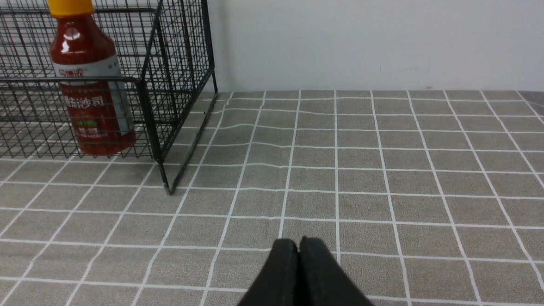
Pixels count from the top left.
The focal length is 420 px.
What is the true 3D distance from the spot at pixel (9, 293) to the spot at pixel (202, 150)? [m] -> approx. 0.227 meters
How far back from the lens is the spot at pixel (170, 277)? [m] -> approx. 0.325 meters
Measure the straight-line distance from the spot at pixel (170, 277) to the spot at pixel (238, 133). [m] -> approx. 0.220 meters
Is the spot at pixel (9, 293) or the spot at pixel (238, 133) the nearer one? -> the spot at pixel (9, 293)
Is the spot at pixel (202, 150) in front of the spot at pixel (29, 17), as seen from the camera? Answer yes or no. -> yes
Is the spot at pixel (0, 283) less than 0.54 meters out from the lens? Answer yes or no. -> yes
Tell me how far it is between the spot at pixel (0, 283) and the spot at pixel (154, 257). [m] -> approx. 0.115 meters
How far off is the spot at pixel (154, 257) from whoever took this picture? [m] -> approx. 0.342 meters
